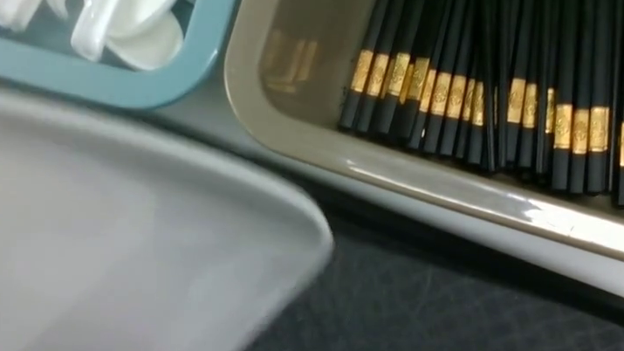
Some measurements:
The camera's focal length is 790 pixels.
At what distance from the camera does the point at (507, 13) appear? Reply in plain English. The point at (507, 13) appears at a camera distance of 0.370m.
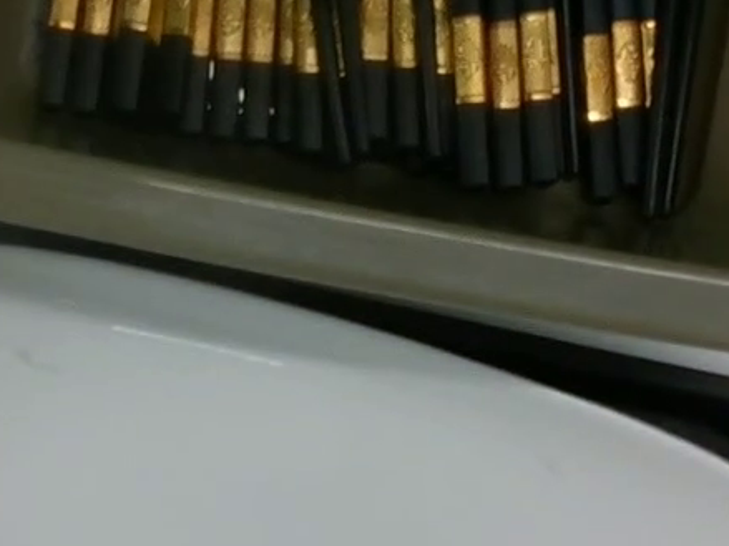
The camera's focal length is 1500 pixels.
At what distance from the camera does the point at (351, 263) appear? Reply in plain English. The point at (351, 263) appears at a camera distance of 0.270m.
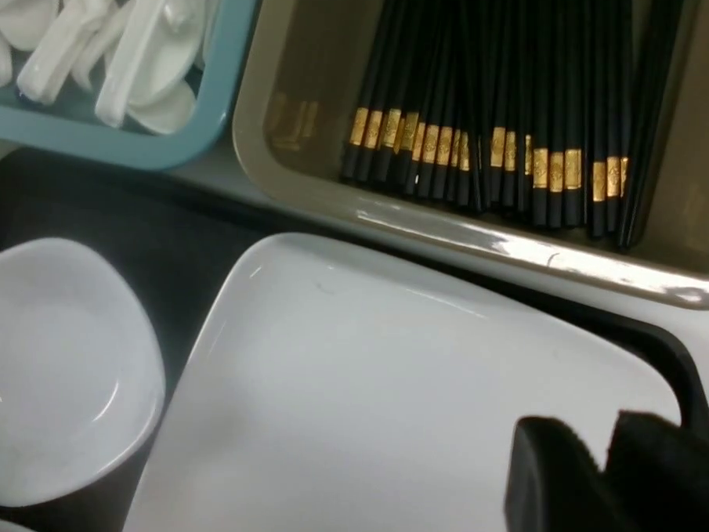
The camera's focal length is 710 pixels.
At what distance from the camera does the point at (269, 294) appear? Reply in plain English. The point at (269, 294) appears at a camera distance of 0.370m.
